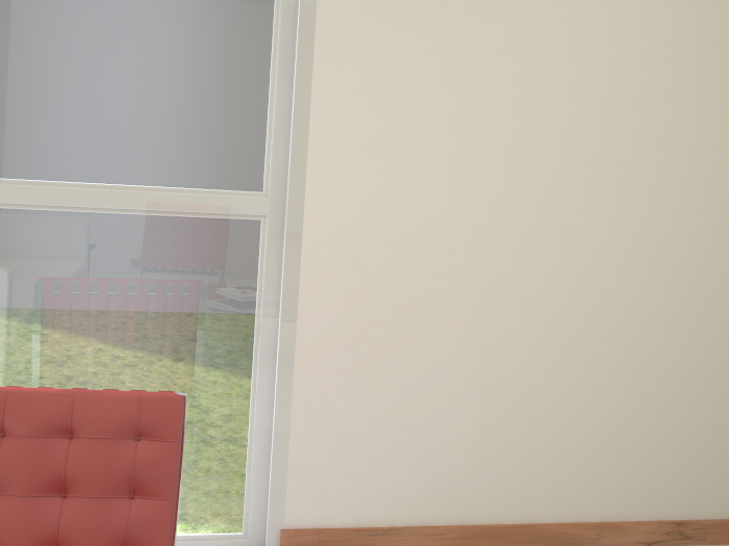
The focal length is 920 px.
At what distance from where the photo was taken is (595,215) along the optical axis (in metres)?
3.37

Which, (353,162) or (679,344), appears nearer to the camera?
(353,162)

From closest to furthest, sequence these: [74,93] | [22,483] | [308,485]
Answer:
[22,483], [74,93], [308,485]

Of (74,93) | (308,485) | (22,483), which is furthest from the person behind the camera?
(308,485)

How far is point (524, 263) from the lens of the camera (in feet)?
11.0

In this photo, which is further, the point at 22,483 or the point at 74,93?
the point at 74,93

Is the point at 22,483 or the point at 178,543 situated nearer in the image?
the point at 22,483

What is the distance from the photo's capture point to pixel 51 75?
3107mm

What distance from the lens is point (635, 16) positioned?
328 cm

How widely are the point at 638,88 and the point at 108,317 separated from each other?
2065mm

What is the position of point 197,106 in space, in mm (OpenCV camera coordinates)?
(-576, -575, 3185)

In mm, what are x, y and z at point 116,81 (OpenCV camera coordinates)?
(-840, -649, 3137)

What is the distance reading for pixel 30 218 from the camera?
317cm

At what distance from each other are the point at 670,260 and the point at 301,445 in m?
1.52

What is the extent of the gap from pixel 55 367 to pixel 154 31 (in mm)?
1189

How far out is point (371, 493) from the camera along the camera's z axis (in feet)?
11.2

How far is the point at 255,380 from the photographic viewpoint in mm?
3360

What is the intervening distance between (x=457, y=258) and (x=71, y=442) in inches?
58.3

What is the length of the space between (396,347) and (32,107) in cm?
149

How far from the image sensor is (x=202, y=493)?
3402 mm

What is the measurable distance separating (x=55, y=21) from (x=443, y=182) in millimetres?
1421

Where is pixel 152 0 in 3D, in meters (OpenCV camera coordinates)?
(-0.72, -0.93, 3.11)

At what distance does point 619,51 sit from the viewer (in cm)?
329
